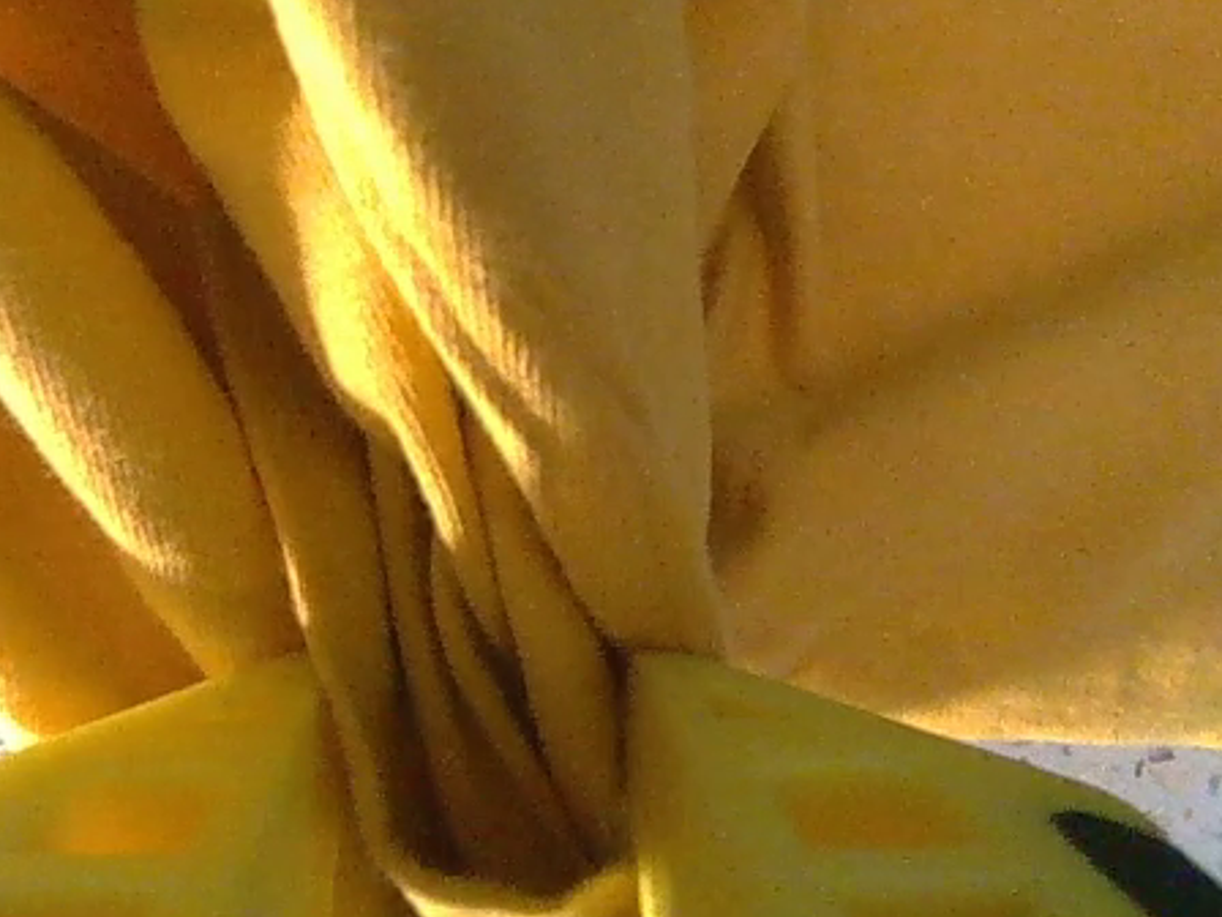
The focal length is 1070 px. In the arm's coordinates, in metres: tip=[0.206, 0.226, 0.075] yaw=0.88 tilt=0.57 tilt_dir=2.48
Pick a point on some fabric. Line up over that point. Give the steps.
Fabric: at (473, 176)
Spot straight below the gripper: (483, 705)
Offset right in the picture ~ 0.000 m
Offset up in the picture ~ 0.042 m
Picture right, in the arm's axes = (cos(yaw), sin(yaw)) = (cos(0.88), sin(0.88)) = (0.637, 0.771)
Picture up, in the arm's axes = (-sin(yaw), cos(yaw)) = (-0.771, 0.637)
Move = offset right * picture right + offset up * picture up = 0.000 * (0.637, 0.771) + 0.042 * (-0.771, 0.637) = (-0.032, 0.027) m
Target = tip + move = (0.206, 0.226) + (-0.032, 0.027) = (0.174, 0.253) m
Distance to move = sqrt((-0.032)**2 + 0.027**2) = 0.042 m
Lined up before the move (within 0.02 m)? 0.042 >= 0.02, so no
